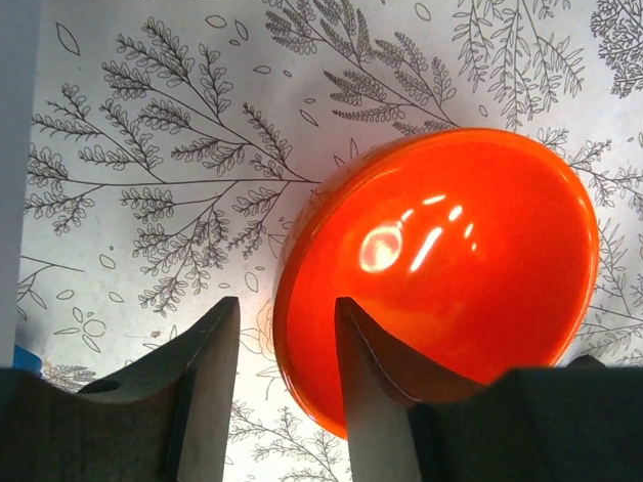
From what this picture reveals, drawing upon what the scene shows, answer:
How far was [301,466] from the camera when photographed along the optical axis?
0.227 meters

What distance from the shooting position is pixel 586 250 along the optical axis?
0.476 feet

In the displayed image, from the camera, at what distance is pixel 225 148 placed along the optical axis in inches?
6.29

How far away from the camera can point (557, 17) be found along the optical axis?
0.179m

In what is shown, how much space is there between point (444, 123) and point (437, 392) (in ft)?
0.448

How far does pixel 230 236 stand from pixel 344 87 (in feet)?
0.234

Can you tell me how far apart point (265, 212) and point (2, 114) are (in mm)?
112

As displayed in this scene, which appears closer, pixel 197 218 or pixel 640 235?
pixel 197 218

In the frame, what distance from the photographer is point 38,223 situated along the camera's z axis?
15.0 centimetres

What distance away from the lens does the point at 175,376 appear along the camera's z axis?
0.251 ft

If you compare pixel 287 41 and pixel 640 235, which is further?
pixel 640 235

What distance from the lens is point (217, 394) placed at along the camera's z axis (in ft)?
0.326

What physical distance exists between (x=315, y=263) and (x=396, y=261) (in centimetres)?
3.6

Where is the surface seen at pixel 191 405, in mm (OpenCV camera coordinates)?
(-22, 28, 72)

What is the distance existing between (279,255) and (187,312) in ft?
0.146

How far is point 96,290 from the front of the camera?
0.164 meters

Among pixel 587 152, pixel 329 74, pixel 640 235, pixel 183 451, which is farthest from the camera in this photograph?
pixel 640 235

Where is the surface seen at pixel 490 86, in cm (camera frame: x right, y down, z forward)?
(6.8, -6.2, 18.1)

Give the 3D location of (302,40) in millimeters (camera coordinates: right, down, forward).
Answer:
(-7, -70, 154)

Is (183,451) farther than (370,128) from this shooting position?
No

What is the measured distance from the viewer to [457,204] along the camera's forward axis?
164mm

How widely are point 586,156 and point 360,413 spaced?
0.580 ft

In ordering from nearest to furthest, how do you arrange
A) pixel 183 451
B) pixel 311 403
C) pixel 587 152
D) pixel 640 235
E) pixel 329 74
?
pixel 183 451 → pixel 311 403 → pixel 329 74 → pixel 587 152 → pixel 640 235
